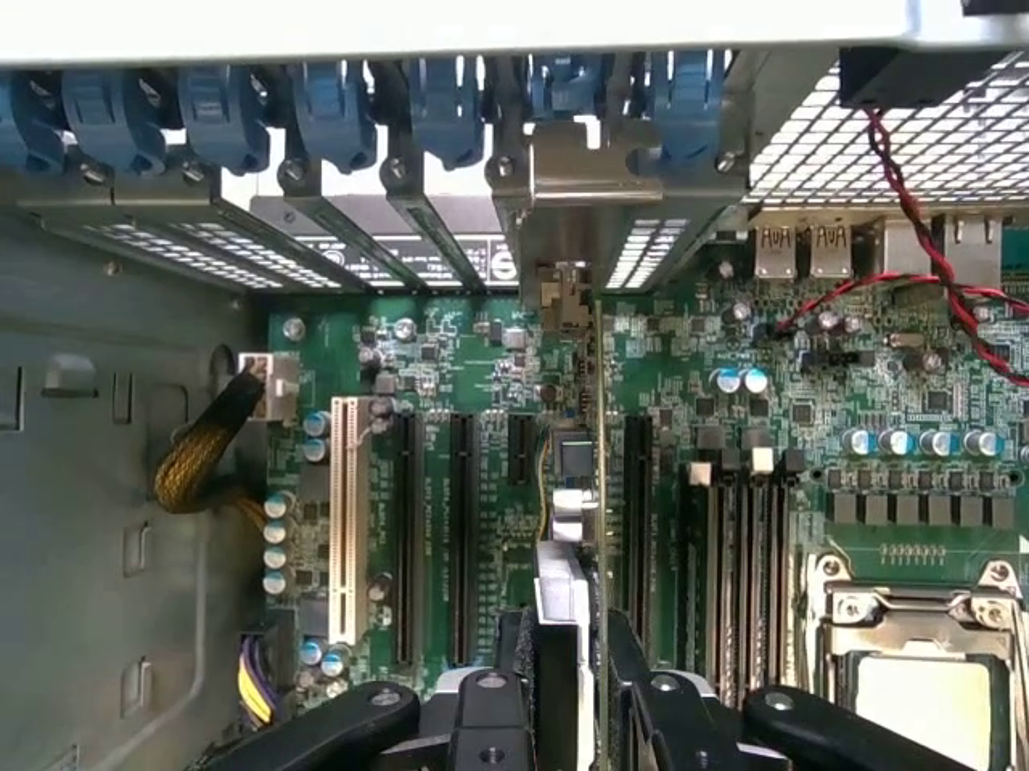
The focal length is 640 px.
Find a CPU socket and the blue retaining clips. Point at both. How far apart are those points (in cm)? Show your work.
CPU socket: at (926, 675), depth ≈ 21.1 cm
Blue retaining clips: at (434, 106), depth ≈ 10.6 cm
Gap in the image plane ≈ 20.9 cm
Depth gap = 21.1 − 10.6 = 10.5 cm
Straight-line distance = √(gap in the image plane² + depth gap²) = √(20.9² + 10.5²) = 23.4 cm
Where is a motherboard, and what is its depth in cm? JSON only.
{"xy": [484, 368], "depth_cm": 23.1}
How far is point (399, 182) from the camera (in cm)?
12.1
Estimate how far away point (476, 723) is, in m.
0.086
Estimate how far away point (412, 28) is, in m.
0.078
